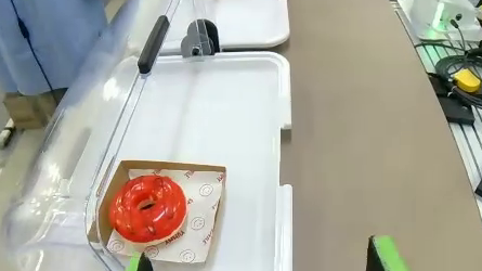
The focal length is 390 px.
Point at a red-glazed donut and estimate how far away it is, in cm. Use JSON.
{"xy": [150, 206], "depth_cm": 44.6}
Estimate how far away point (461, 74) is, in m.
0.768
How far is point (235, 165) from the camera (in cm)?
51.1
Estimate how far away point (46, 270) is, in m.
0.411
